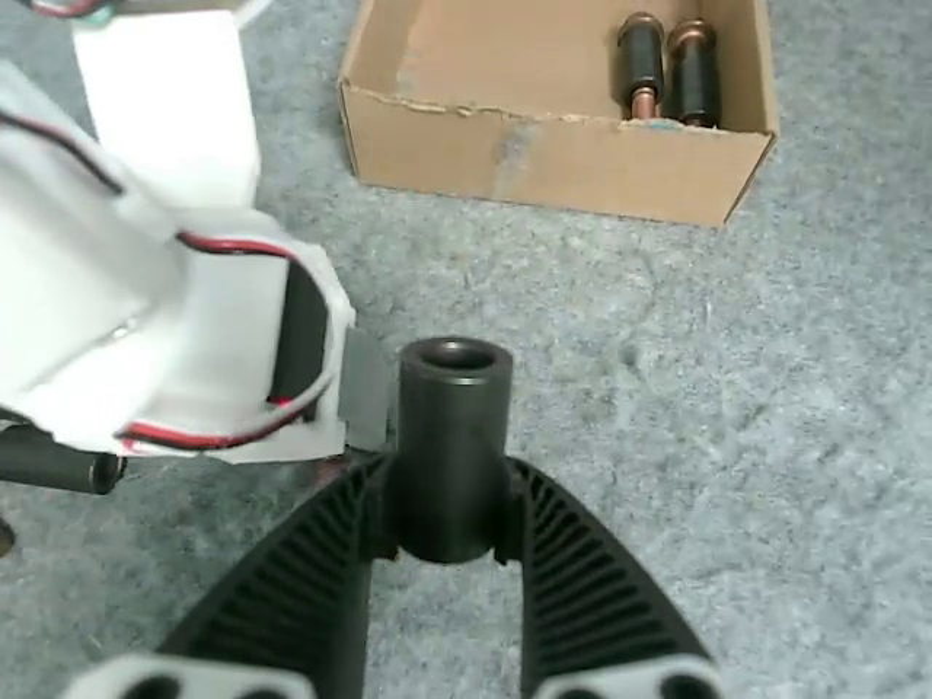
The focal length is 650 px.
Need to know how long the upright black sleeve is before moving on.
3.6 cm
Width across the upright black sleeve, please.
1.7 cm
